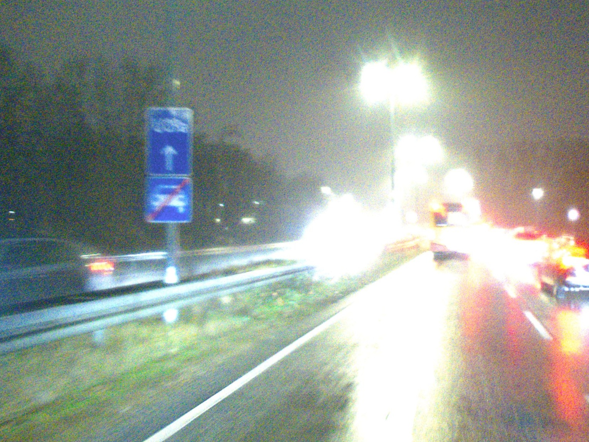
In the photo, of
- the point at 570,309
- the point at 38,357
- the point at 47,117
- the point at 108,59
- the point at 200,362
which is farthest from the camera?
the point at 47,117

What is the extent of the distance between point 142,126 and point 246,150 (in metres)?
1.46

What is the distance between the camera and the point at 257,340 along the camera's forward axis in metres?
8.34

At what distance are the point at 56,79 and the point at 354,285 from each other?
1901 inches

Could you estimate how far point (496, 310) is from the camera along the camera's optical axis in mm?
11905

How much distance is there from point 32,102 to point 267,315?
41.1 meters

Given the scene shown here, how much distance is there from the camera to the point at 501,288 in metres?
16.8

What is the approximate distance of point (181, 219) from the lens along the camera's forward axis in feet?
28.3

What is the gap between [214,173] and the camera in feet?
28.7

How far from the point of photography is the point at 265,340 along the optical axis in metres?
8.38

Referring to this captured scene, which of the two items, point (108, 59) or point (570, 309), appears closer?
point (108, 59)

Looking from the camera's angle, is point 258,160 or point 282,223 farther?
point 282,223

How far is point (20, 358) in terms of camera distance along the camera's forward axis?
6013mm

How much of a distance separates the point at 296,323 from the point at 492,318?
139 inches

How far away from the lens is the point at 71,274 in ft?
34.7

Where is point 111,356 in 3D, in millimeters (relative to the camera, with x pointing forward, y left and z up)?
(6514, 1892, -1332)

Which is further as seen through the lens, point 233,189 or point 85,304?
point 233,189

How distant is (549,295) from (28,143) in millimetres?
41558

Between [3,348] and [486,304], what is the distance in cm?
974

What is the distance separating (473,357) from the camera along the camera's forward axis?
7483 millimetres

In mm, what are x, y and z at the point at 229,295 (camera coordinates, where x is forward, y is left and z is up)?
(10415, 1090, -1192)

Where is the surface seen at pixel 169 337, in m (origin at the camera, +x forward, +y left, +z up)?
(7.77, 1.55, -1.38)

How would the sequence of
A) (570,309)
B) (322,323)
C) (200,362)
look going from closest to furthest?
(200,362) → (322,323) → (570,309)
